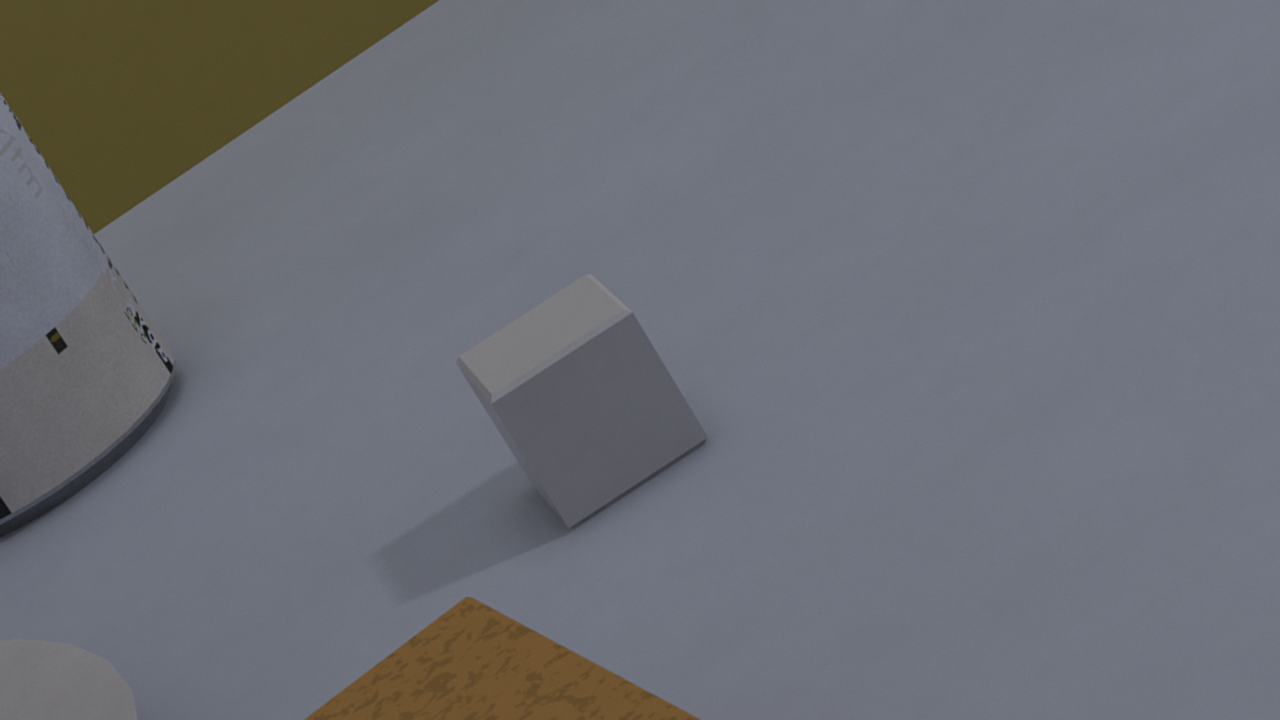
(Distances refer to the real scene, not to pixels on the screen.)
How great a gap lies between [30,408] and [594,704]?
0.320 meters

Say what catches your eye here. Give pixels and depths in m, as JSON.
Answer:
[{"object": "cube", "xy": [582, 400], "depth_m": 0.628}]

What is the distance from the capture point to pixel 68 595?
2.416ft

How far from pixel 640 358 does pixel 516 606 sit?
0.154 feet

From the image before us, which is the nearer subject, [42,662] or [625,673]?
[625,673]

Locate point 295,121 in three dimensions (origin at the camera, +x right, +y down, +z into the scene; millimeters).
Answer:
(-88, -61, 952)

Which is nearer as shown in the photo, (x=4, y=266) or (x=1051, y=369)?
(x=1051, y=369)

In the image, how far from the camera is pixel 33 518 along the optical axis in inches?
30.96

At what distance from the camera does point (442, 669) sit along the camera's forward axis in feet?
1.695

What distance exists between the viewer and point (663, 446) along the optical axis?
633mm

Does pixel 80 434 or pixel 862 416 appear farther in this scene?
pixel 80 434

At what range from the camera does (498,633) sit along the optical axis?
517 mm

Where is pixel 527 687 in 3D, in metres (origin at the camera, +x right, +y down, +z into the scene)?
(-0.015, 0.043, 0.497)

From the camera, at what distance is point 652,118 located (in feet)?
2.635

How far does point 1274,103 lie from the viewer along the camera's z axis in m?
0.635

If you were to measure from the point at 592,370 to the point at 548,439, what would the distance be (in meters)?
0.014

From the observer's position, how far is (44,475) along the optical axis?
78.1 centimetres

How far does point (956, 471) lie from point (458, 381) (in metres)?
0.172
